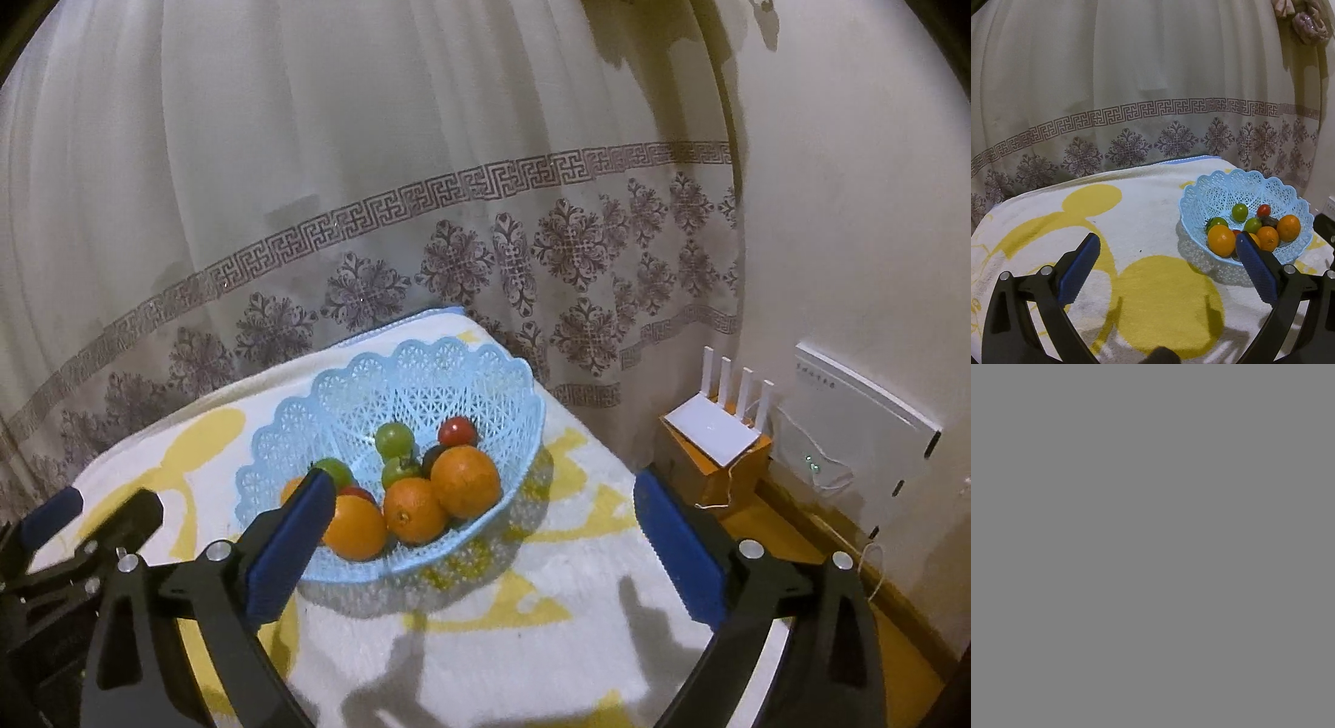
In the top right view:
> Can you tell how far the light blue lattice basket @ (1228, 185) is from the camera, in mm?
Somewhere near 310 mm.
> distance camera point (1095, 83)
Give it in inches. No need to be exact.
Roughly 16 in.
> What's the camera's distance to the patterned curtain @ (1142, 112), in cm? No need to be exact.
The camera is 48 cm from the patterned curtain @ (1142, 112).
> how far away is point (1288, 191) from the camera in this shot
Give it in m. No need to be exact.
Depth: 0.24 m.
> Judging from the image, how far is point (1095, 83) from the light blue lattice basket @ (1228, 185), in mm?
They're about 426 mm apart.
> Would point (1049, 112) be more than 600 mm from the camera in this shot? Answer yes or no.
no
